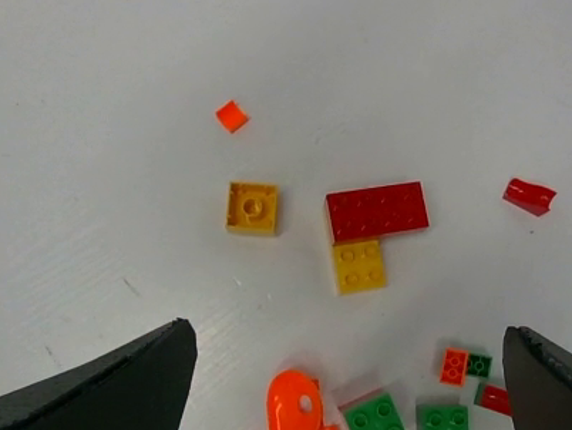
**Sliding the yellow lego brick at (x=249, y=214) straight sideways in the image until it meets the red lego brick at (x=379, y=211), which direction would it travel: right or left?**
right

**From the camera's view, the space between the red lego brick at (x=379, y=211) and the yellow lego brick at (x=249, y=214) lies on which side of the red lego brick at (x=379, y=211), left or right?**
left

